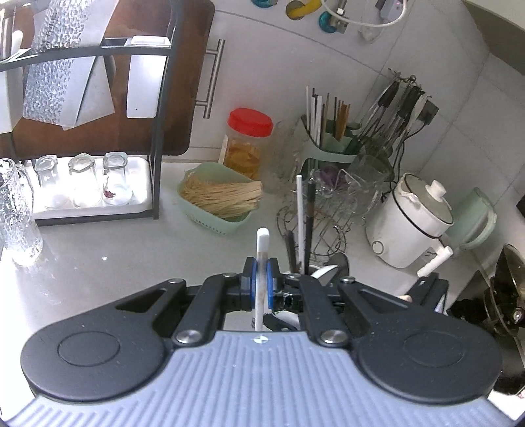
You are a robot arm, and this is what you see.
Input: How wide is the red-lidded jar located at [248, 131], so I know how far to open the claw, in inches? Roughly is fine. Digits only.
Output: 3
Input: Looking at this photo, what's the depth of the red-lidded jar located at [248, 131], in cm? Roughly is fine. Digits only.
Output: 47
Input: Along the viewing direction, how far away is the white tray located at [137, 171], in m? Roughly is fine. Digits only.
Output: 0.48
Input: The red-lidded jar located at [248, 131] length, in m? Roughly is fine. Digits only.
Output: 0.14
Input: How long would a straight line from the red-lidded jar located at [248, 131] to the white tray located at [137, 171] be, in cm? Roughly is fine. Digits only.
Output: 25
